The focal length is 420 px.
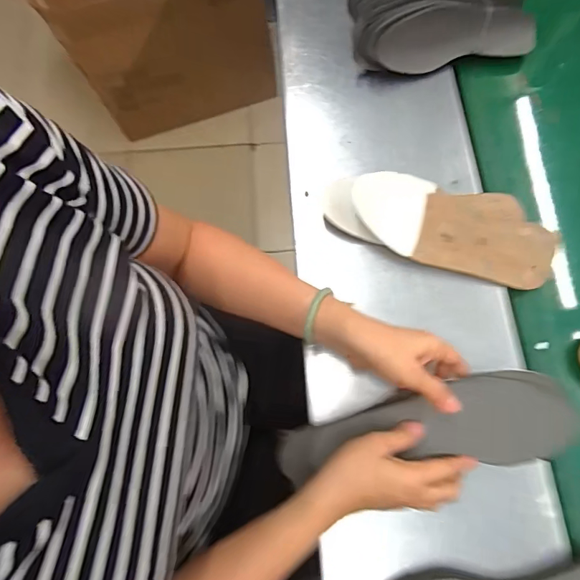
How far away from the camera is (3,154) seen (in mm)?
239

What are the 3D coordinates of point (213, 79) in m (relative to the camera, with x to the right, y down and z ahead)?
(-0.225, -0.655, 1.304)

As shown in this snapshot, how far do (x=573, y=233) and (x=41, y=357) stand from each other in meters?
0.602

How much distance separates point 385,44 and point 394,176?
197 mm

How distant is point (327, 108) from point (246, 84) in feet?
2.901

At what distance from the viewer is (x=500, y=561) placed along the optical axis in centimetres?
41.0

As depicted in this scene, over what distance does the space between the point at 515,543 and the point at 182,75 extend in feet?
4.434

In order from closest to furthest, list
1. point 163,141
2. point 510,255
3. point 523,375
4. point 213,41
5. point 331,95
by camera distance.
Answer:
point 523,375 < point 510,255 < point 331,95 < point 213,41 < point 163,141

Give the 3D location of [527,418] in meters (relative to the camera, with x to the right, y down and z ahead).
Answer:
(0.240, 0.127, 0.401)

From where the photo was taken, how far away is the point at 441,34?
529 mm

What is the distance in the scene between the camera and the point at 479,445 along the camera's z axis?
411 mm

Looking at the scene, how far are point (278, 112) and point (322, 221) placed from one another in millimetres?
1028

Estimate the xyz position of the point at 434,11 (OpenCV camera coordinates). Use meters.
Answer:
(0.194, -0.370, 0.512)

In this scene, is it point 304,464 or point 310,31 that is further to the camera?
point 310,31

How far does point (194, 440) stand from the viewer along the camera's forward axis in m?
0.397

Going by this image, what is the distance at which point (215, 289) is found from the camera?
1.450ft

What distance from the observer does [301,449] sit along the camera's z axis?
444 mm

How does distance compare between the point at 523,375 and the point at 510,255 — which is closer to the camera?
the point at 523,375

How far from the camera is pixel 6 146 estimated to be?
24.1cm

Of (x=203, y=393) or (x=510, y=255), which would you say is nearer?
(x=203, y=393)

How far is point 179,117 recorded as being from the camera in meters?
1.392

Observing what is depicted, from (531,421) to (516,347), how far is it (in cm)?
10.3

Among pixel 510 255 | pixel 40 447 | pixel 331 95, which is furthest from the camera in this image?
pixel 331 95
